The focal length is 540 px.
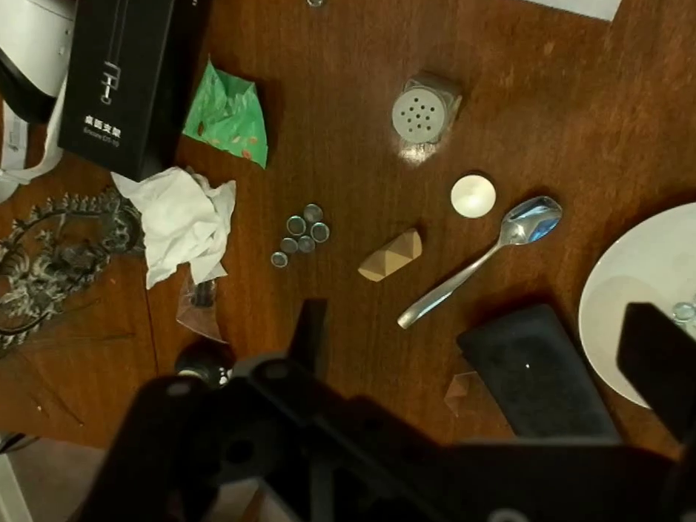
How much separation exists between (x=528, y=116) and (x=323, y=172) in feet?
0.66

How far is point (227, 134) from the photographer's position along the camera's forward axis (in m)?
0.53

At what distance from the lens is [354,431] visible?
0.09 m

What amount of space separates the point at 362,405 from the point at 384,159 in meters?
0.45

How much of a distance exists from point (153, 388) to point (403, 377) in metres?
0.53

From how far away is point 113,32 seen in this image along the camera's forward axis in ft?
1.55

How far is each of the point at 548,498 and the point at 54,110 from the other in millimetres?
557

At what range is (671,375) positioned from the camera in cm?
13.0

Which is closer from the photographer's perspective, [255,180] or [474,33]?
[474,33]

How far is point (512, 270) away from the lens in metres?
0.54

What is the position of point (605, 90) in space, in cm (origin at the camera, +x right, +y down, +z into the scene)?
(21.9, -14.5, 45.4)

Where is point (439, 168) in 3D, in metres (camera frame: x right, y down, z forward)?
(0.088, -0.088, 0.515)

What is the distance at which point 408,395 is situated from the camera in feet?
2.05

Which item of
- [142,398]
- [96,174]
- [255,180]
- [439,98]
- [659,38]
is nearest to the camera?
[142,398]

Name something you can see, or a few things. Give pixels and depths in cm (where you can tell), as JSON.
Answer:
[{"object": "glass container", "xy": [419, 115]}, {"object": "table", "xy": [558, 125], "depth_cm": 47.5}, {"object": "spoon", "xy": [518, 227], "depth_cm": 49.7}, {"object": "silver lid", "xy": [473, 196], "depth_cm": 50.7}]

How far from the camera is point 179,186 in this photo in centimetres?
57.2

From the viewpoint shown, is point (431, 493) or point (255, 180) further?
point (255, 180)

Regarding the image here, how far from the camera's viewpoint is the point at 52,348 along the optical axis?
0.74 metres
